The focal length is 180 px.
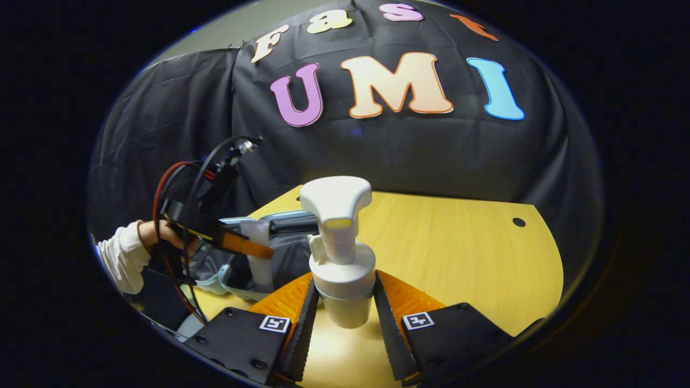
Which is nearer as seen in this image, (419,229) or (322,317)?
(322,317)

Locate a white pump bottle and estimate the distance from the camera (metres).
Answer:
(339,253), 0.092 metres

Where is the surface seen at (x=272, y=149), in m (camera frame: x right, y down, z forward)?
(-0.378, -0.295, 0.806)

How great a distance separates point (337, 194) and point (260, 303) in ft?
0.302

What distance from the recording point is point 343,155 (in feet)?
2.187

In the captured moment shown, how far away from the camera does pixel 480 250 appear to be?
31.3cm

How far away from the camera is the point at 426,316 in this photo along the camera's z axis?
60mm

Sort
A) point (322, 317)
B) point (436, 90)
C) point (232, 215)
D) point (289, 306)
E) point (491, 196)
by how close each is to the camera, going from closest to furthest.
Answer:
point (289, 306) < point (322, 317) < point (436, 90) < point (491, 196) < point (232, 215)

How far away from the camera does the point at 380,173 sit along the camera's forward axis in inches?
25.35

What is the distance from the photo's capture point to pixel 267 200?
1.042m

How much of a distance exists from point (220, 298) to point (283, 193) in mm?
749

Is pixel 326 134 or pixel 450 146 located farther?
pixel 326 134

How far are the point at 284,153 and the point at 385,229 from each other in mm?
620

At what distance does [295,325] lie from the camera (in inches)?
2.52

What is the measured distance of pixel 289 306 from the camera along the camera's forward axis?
8.3 centimetres

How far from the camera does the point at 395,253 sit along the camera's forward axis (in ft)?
1.267

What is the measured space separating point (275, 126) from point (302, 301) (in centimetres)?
84.6

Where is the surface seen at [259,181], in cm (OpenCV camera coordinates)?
(-53.7, -12.6, 98.3)
